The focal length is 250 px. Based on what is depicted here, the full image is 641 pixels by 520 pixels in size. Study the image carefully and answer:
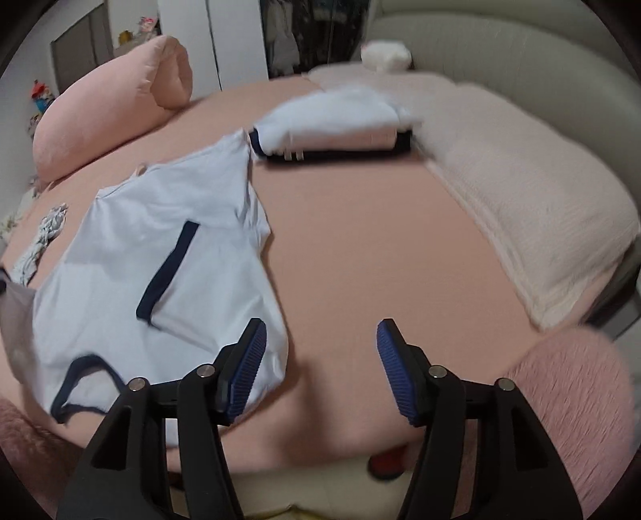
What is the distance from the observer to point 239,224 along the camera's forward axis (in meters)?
0.249

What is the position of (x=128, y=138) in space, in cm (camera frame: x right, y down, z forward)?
(-72.4, -47.1, 63.5)

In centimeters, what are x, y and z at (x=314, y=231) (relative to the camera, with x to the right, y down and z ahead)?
(-0.6, -3.1, 25.2)

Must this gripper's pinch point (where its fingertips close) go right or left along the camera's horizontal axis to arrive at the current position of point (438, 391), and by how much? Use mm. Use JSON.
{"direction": "right", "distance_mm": 37}

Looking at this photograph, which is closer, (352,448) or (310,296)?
(352,448)

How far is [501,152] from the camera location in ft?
0.870

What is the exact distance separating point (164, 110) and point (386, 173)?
0.950 m

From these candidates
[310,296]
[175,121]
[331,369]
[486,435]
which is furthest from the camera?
[175,121]

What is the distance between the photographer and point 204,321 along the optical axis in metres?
0.174

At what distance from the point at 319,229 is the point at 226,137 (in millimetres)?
354

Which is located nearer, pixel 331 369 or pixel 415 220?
pixel 331 369

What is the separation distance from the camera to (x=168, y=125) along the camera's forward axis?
0.658 m

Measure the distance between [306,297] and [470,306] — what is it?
144 millimetres

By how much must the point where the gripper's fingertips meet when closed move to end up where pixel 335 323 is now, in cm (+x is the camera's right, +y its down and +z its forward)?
(1.1, 1.1, 5.7)

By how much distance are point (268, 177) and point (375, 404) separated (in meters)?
0.303

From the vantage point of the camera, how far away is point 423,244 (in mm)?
232

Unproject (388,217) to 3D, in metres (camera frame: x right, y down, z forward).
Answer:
(0.075, -0.050, 0.260)

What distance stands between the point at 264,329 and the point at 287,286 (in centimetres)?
9.4

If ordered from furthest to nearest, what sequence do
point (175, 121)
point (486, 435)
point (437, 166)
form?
point (175, 121), point (437, 166), point (486, 435)

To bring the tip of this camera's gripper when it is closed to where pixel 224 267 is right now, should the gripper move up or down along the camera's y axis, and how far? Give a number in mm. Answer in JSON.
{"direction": "up", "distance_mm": 32}

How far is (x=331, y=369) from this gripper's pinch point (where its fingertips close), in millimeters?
52

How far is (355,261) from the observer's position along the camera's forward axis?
0.735ft

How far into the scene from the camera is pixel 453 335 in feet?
0.557

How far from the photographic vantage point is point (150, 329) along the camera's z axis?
0.553 ft

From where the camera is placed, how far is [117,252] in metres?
0.253

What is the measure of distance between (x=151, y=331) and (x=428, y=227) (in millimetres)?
287

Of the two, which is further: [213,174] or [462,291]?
[213,174]
